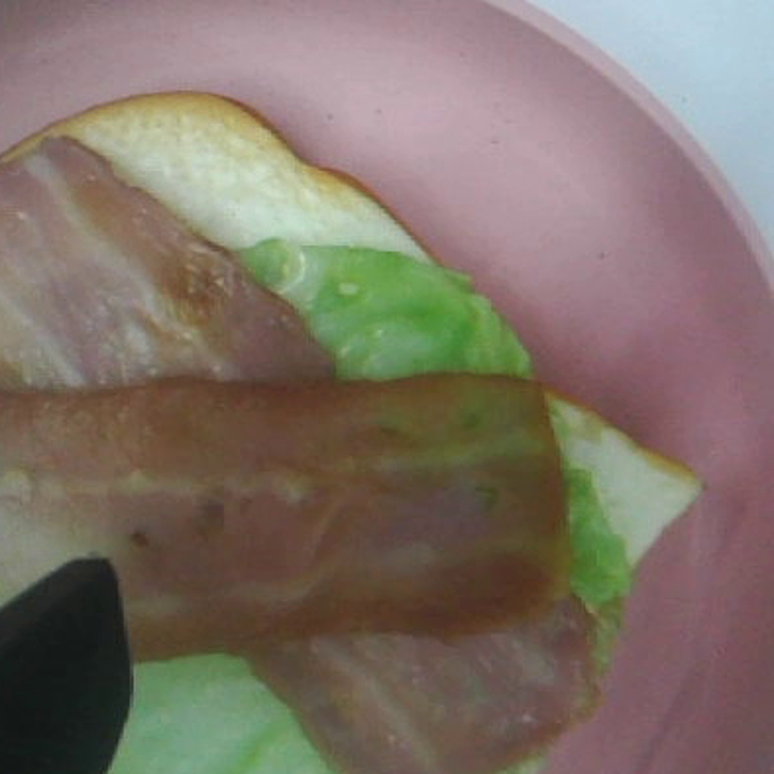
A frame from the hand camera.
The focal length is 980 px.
### From the wrist camera's view, on which side of the gripper, right or left, could another object sit without sharing the sandwich's side?
right

### Hand placement for shoving the sandwich away from the gripper: right or left side of it, from the camera's view?
right

### Reading the picture upward from its lower edge, which comes last, the bacon strip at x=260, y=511 or the sandwich?
the sandwich

### For someone looking through this camera's viewfinder, is the bacon strip on their right or left?
left

